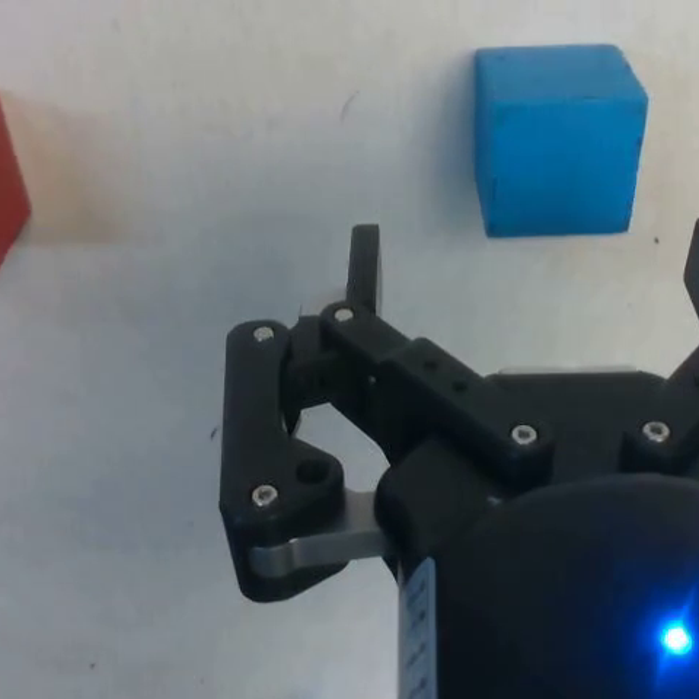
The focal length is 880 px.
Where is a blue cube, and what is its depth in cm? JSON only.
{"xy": [561, 109], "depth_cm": 27.3}
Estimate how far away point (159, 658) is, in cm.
53.5
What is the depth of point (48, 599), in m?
0.494
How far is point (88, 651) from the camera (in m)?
0.526
